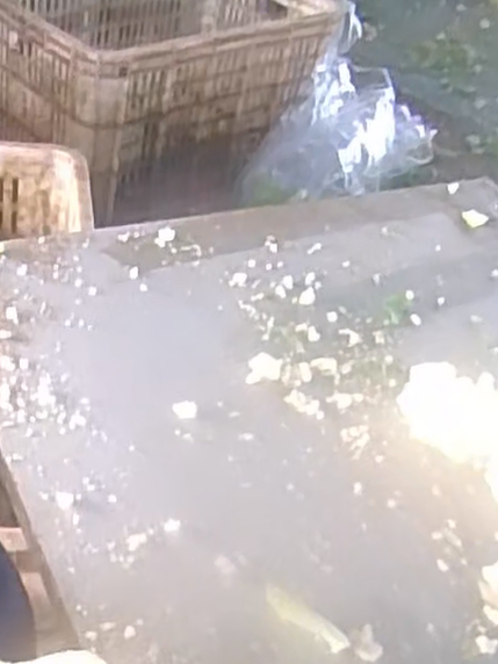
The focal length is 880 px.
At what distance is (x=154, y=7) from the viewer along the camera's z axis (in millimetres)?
1613

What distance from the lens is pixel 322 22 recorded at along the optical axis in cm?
140.4

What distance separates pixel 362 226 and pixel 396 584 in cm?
39.6

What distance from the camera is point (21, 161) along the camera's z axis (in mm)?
882

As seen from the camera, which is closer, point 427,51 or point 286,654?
point 286,654

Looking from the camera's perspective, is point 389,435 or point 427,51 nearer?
point 389,435

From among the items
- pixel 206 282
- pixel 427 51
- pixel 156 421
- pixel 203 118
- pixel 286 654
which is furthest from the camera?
pixel 427 51

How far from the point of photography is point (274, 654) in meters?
0.466

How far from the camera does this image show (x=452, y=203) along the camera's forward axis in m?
0.895

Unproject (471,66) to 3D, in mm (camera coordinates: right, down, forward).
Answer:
(528, -644, 2197)

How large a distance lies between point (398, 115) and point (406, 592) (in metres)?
1.148

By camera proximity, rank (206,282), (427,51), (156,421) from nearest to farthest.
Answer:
(156,421) < (206,282) < (427,51)

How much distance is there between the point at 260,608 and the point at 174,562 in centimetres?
5.3

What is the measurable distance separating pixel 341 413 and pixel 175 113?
0.807 m

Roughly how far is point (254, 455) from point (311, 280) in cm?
21.7

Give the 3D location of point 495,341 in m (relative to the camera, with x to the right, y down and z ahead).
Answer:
(0.191, 0.007, 0.731)

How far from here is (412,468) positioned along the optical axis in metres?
0.599

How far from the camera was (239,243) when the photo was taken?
0.765 m

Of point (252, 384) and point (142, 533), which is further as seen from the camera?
point (252, 384)

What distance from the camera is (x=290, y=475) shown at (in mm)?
569

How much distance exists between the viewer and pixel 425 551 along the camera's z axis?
0.547 metres

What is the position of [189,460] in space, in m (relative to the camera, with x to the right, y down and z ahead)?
(-0.039, 0.081, 0.561)

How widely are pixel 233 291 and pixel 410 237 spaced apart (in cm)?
20.9
